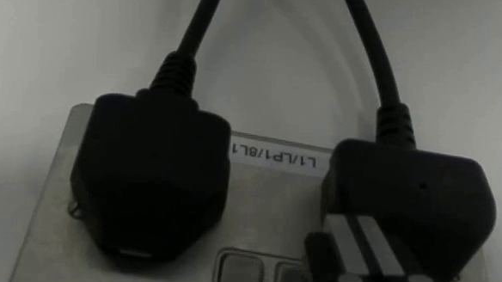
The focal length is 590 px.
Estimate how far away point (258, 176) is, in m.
0.201
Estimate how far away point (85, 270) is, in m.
0.170
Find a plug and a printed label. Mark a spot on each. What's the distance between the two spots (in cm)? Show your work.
Plug: at (410, 186), depth ≈ 17.5 cm
Printed label: at (261, 152), depth ≈ 20.8 cm
Difference in the image plane ≈ 4.4 cm
Depth difference = 20.8 − 17.5 = 3.3 cm
Total distance = √(difference in the image plane² + depth difference²) = √(4.4² + 3.3²) = 5.5 cm
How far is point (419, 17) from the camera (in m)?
0.273
